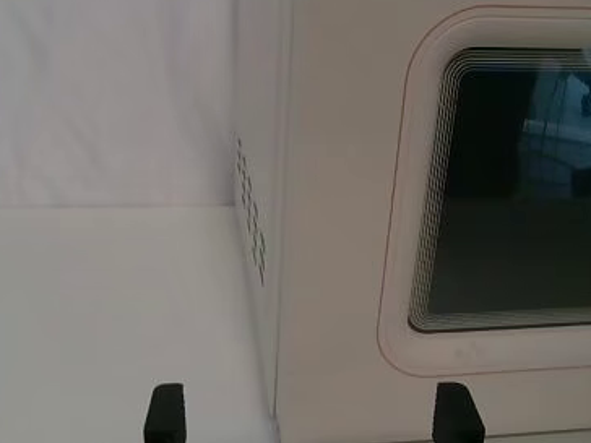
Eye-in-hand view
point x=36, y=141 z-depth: 20.2 in.
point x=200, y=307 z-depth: 16.2 in.
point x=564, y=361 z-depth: 11.6 in.
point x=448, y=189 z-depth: 9.8 in.
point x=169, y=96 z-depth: 20.3 in.
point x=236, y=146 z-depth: 20.0 in.
